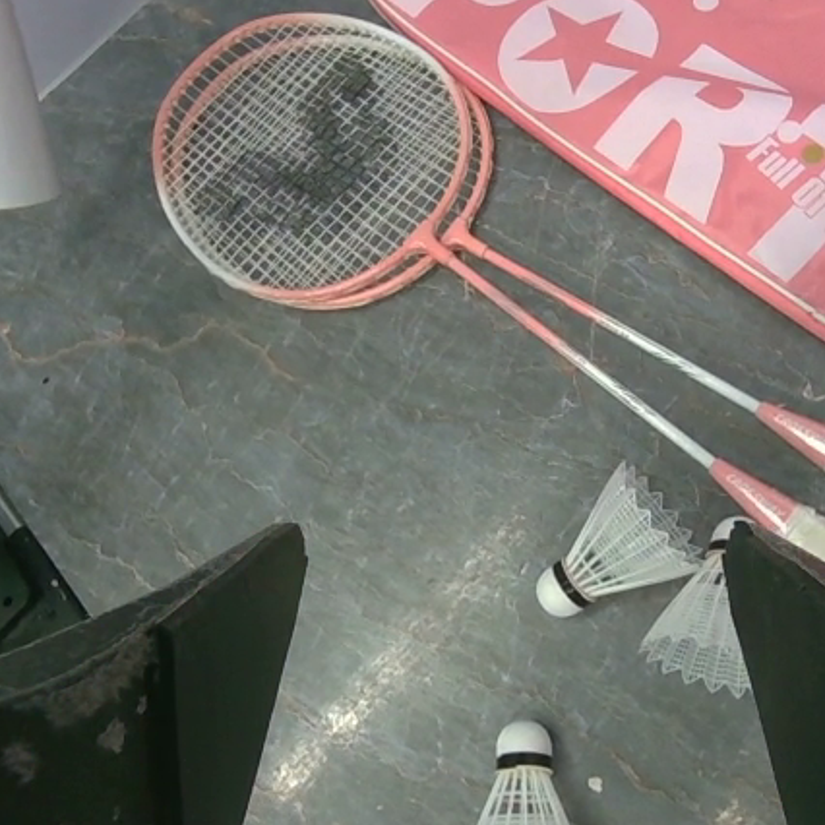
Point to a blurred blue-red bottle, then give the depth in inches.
blurred blue-red bottle not visible
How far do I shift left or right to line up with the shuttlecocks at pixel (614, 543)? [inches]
right 1.8
